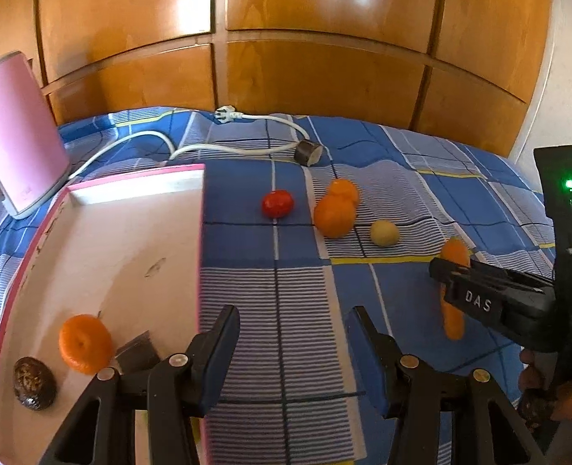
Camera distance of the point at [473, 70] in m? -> 0.347
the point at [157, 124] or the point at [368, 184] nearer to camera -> point at [368, 184]
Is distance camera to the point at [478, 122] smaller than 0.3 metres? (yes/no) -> no
